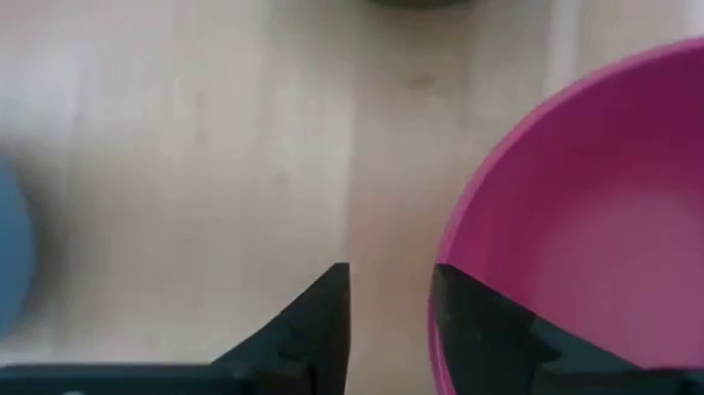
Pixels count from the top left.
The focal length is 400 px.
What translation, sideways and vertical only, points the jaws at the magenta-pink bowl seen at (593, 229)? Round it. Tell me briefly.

8 cm right and 0 cm up.

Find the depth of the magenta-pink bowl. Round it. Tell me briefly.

14 cm from the camera.

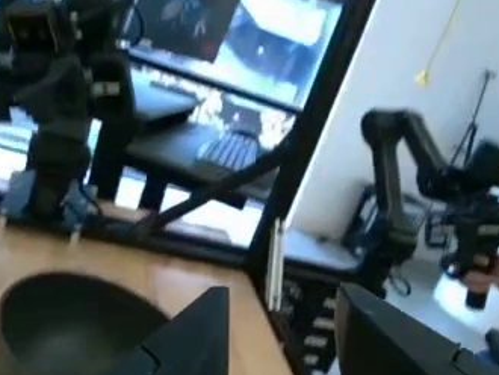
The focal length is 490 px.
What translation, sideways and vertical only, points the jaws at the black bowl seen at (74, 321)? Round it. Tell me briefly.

14 cm left and 15 cm down.

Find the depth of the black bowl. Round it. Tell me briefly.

40 cm from the camera.

